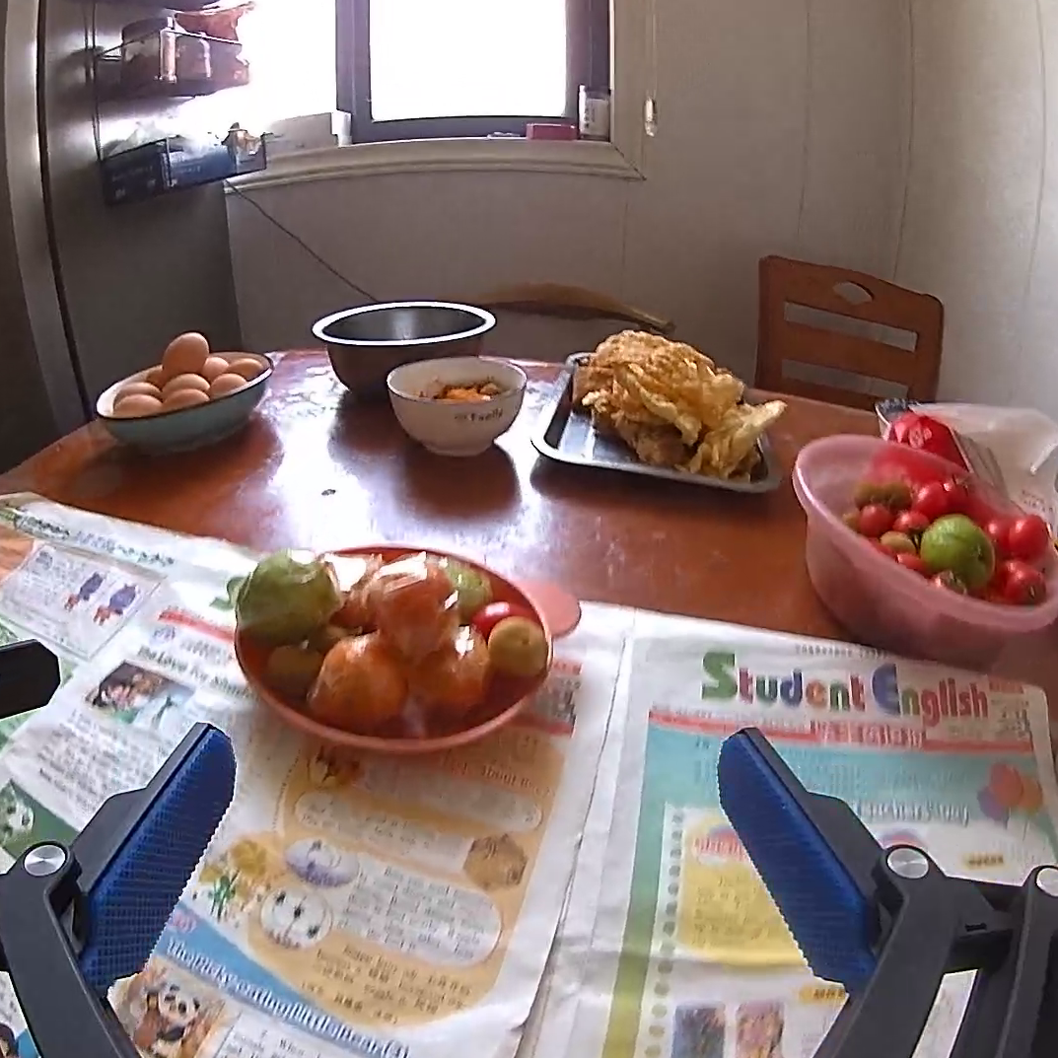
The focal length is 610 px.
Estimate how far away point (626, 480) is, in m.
0.460
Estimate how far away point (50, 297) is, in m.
0.687
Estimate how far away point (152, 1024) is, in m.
0.148
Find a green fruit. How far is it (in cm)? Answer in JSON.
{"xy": [955, 545], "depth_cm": 25.2}
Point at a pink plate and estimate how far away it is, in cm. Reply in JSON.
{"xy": [512, 692], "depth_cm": 25.9}
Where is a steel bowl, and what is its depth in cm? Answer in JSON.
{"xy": [353, 354], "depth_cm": 54.1}
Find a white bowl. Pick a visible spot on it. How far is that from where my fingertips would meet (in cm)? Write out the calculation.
Where the fingertips would meet: at (480, 734), depth ≈ 12.9 cm
White bowl: at (446, 425), depth ≈ 45.2 cm
Forward = object depth - fingertip depth = 45.2 - 12.9 = 32.3 cm
Right of the fingertips ≈ -2.3 cm
Down from the fingertips ≈ -14.4 cm
Distance = √(forward² + right² + down²) = √(32.3² + (-2.3)² + (-14.4)²) = 35.4 cm
